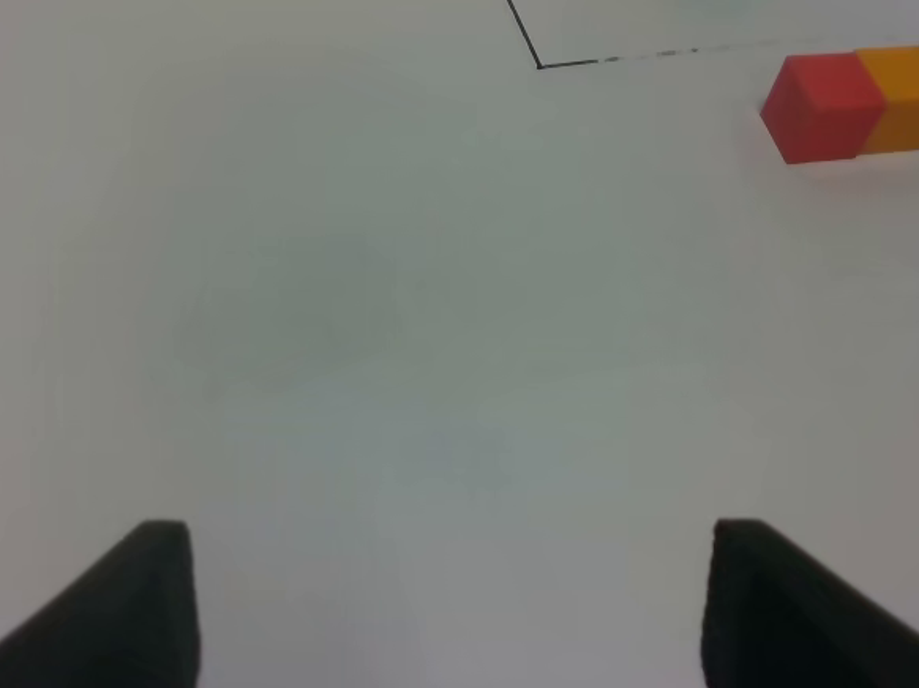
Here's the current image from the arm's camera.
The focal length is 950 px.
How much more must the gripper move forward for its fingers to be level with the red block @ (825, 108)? 14.5 inches
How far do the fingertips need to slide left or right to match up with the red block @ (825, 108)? right: 7.4 inches
